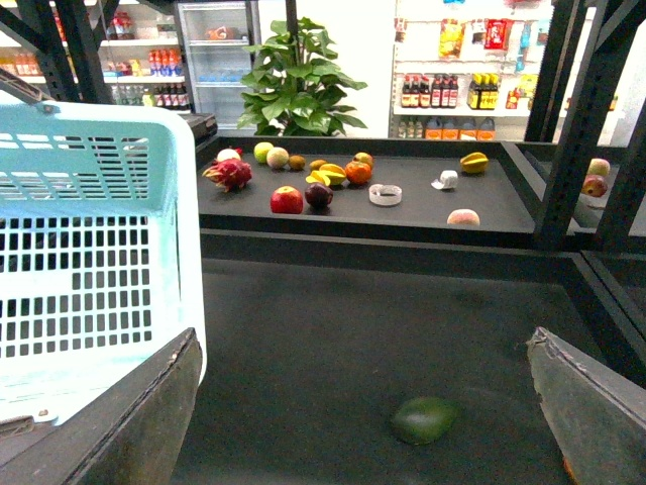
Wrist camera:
**Question:** Would the dark green fruit go between two walls 200 mm apart?
**Answer:** yep

